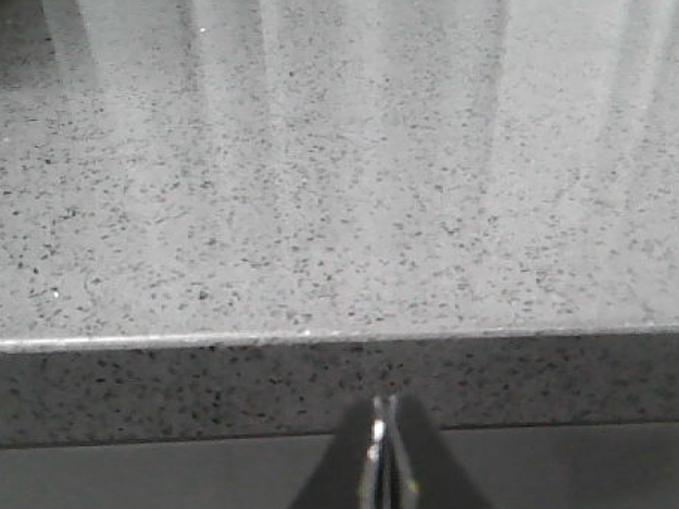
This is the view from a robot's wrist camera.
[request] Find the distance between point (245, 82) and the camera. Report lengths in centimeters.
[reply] 33.0 cm
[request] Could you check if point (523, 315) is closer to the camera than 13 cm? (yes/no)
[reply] no
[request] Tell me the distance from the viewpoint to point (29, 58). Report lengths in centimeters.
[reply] 35.2 cm
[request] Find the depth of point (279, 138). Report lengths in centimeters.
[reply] 28.9 cm
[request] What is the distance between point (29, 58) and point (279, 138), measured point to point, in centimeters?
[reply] 14.3 cm
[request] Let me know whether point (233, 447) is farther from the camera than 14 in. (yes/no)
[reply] no
